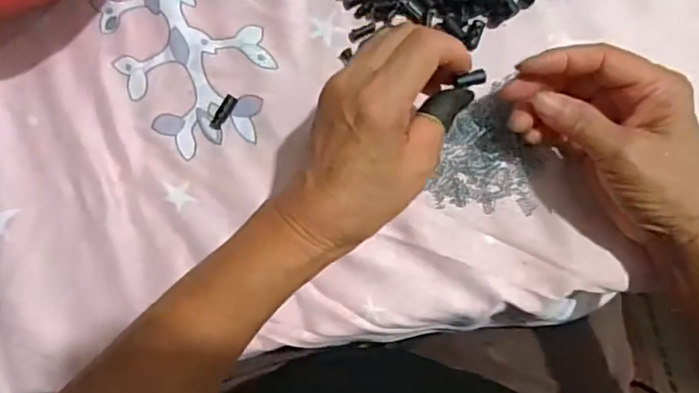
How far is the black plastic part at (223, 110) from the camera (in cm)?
41.2
